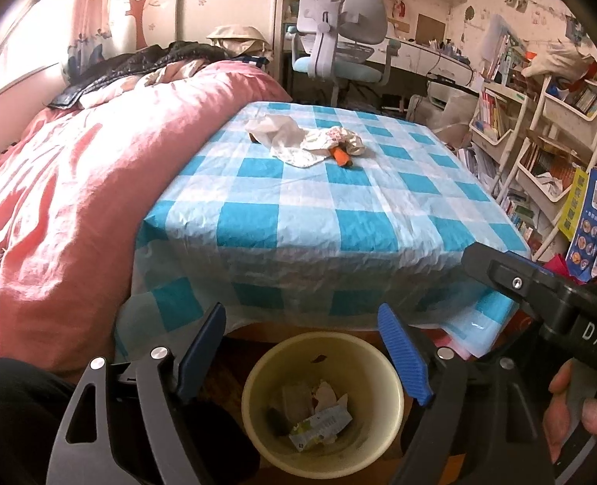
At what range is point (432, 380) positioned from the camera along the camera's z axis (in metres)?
0.059

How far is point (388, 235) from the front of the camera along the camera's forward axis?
21.7 centimetres

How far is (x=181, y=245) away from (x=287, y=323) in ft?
0.575

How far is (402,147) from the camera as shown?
0.409 meters

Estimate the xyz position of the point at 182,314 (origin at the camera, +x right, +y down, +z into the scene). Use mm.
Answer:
(-136, 83, 246)

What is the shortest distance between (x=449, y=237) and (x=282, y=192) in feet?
0.632

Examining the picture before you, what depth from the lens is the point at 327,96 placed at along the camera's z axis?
4.923 feet

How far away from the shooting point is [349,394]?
415mm

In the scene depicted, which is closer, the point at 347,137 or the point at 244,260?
the point at 244,260

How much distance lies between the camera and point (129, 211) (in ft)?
0.662

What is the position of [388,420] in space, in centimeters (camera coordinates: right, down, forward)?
(12.8, 25.3, 24.9)

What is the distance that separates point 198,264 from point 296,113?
424 millimetres

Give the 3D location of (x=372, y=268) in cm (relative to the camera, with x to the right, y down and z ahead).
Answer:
(7.1, 2.5, 21.9)

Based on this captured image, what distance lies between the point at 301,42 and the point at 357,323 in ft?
3.868

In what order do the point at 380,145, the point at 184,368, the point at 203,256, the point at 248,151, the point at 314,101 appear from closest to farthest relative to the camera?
the point at 184,368 < the point at 203,256 < the point at 248,151 < the point at 380,145 < the point at 314,101

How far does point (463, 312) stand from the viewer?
0.283 m

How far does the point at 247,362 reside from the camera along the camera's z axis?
439mm

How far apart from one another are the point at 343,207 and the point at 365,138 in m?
0.249

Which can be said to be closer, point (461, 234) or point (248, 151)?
point (461, 234)

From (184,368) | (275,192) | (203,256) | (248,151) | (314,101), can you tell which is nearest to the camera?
(184,368)

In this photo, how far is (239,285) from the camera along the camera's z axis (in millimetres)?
252

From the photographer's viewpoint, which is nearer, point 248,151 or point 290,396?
point 248,151

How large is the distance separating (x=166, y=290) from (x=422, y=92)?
1851mm
